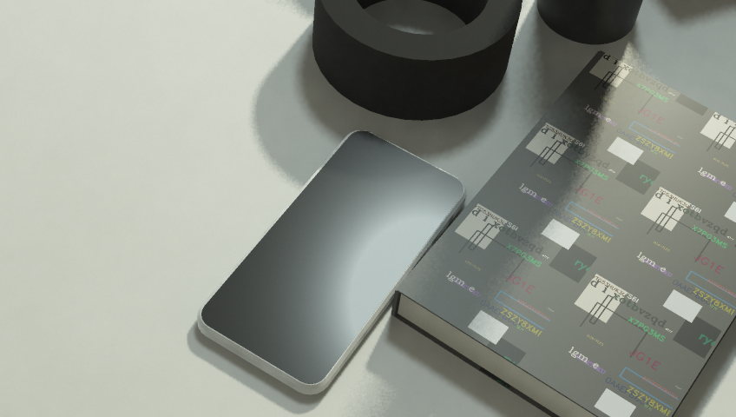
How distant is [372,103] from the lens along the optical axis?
28.38 inches

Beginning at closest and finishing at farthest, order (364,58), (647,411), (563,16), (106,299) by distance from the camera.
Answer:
1. (647,411)
2. (106,299)
3. (364,58)
4. (563,16)

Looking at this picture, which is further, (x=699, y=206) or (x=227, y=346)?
(x=699, y=206)

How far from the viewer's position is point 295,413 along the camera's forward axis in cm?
61.2

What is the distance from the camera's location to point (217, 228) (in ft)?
2.20

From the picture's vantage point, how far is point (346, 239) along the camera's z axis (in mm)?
663

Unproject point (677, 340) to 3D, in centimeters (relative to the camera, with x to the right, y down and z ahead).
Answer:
(14.6, 6.2, 62.6)

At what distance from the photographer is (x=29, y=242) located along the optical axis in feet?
2.15

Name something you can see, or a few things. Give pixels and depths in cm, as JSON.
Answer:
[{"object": "phone", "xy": [331, 261], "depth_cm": 65.4}]

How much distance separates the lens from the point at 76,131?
701 mm

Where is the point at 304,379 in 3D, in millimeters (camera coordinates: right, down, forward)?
(-30, 79, 614)

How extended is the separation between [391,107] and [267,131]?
69 mm

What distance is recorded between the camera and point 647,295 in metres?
0.64

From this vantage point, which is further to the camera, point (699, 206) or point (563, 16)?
point (563, 16)

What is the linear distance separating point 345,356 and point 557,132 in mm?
172

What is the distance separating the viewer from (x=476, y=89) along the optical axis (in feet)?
2.36

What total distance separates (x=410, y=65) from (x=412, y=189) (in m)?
0.07

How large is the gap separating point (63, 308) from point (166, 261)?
5.5cm
